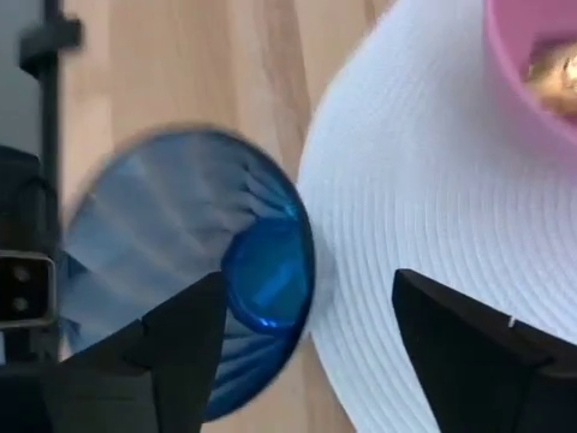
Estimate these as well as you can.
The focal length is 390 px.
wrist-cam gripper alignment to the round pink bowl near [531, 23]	Right by 11.9 centimetres, then up by 7.9 centimetres.
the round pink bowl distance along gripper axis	11.8 centimetres.
